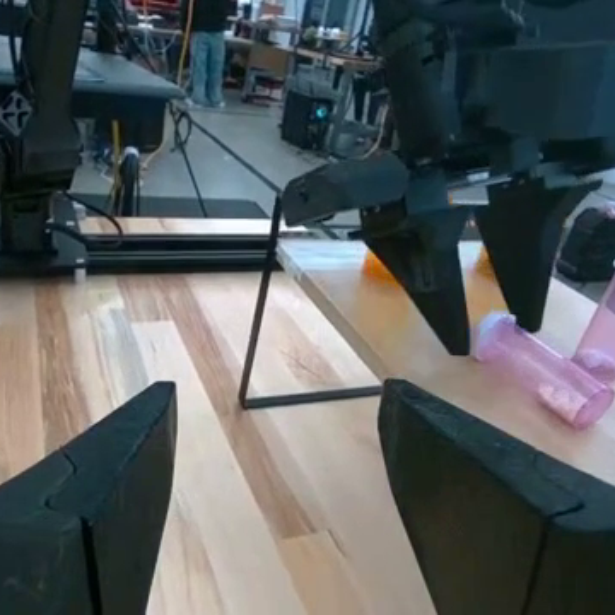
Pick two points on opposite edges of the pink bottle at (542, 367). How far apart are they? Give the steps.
True span: about 2.4 cm
Endpoints: (527, 390), (554, 351)
Span in pixels = sqrt((554 - 527)^2 + (390 - 351)^2) = 47 px
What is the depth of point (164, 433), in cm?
8.9
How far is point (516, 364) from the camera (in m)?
0.27
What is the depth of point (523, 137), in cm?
22.6
